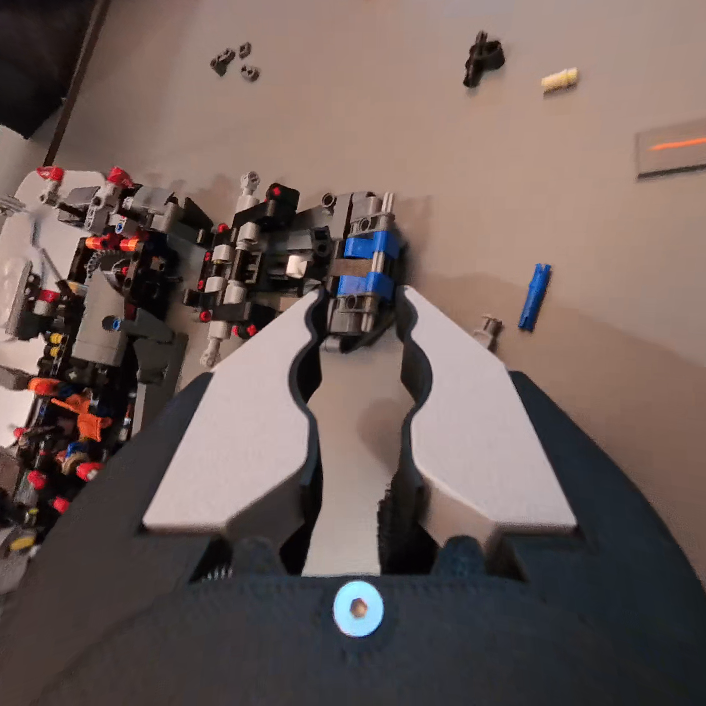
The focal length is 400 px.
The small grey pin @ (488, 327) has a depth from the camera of 0.146 m.
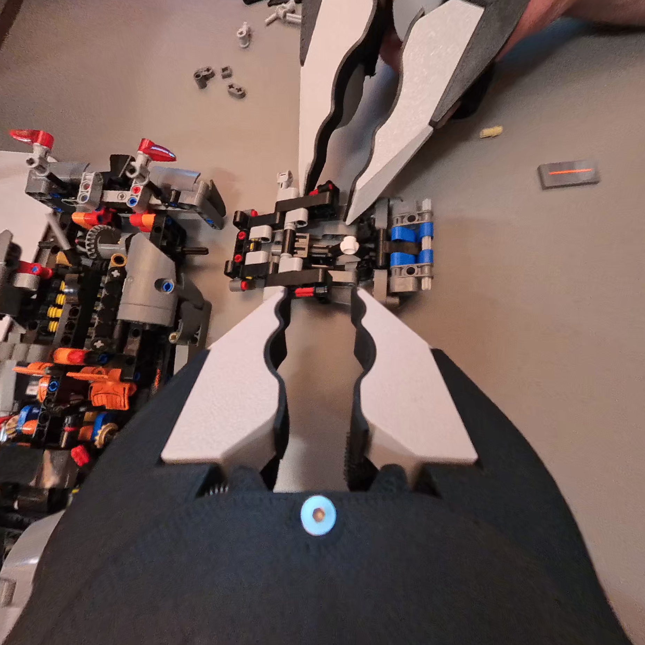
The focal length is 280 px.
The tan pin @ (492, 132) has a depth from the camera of 0.186 m.
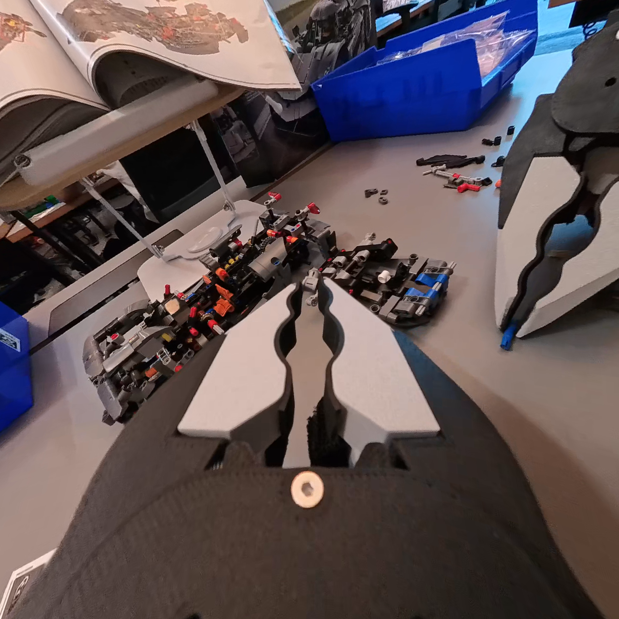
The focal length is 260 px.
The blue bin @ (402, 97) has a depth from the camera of 0.400 m.
